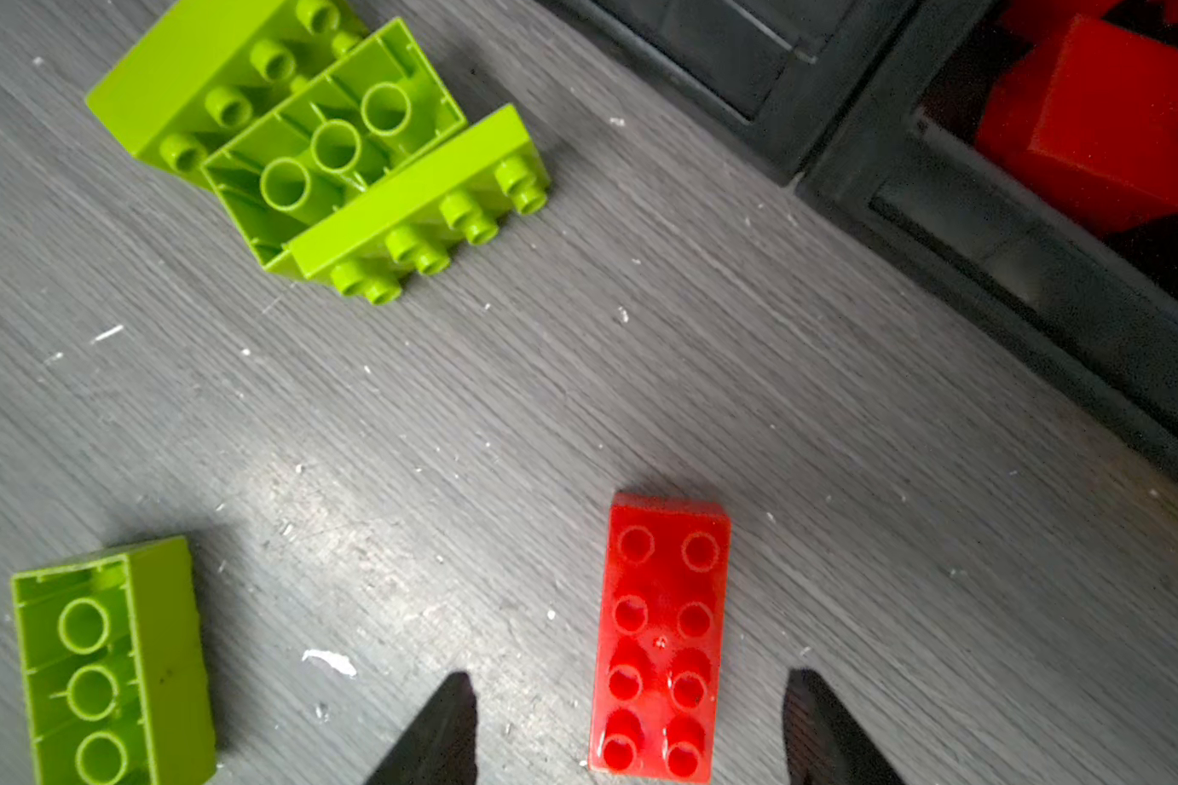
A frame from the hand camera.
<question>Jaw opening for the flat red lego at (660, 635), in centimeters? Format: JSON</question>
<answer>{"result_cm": 3.1}</answer>
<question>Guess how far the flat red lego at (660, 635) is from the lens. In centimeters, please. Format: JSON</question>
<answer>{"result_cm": 14.5}</answer>
